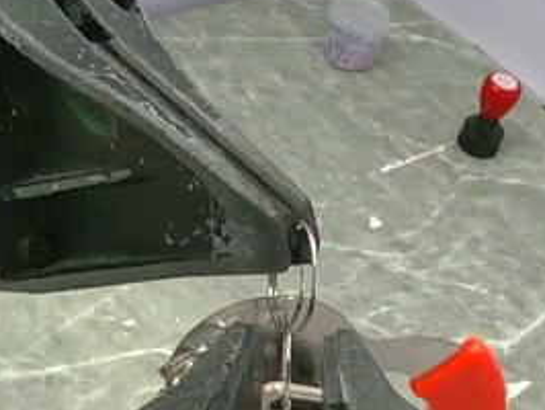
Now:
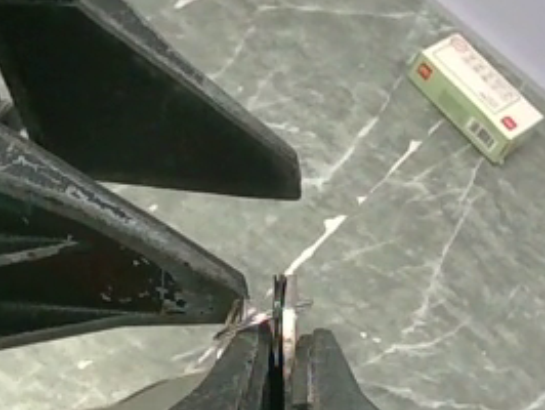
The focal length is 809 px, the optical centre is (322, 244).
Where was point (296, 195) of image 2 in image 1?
moved
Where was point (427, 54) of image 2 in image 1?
out of view
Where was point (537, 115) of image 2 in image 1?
out of view
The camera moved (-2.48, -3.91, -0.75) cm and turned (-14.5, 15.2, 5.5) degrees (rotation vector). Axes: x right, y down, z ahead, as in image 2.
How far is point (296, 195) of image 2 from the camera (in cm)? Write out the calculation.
In image 1: it moved, so can't triangulate
Estimated depth ≈ 20.6 cm
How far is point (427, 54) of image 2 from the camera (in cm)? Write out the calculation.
In image 1: out of view, so can't triangulate
Estimated depth ≈ 69.7 cm
